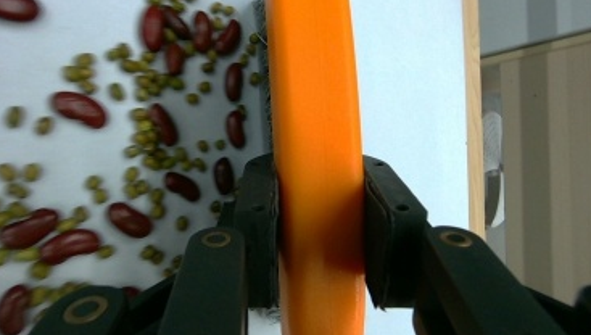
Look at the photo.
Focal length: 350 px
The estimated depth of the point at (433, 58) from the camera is 26.4 centimeters.
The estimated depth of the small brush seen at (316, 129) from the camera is 8.3 centimeters.
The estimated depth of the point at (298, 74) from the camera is 8.2 centimeters.
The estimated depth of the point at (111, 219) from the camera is 11.0 centimeters.
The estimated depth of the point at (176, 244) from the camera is 12.7 centimeters.
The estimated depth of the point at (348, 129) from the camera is 8.3 centimeters.
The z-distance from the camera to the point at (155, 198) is 12.0 centimeters.
